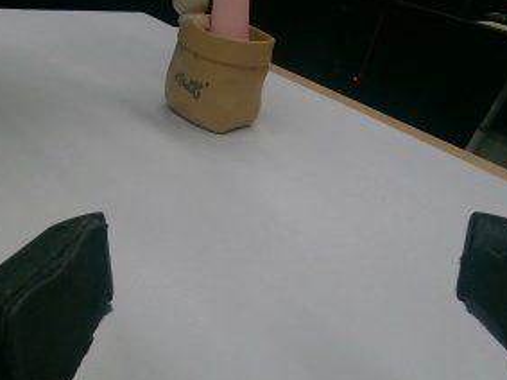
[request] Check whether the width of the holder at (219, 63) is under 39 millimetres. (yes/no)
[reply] no
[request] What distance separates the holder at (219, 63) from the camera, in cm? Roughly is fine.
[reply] 30 centimetres
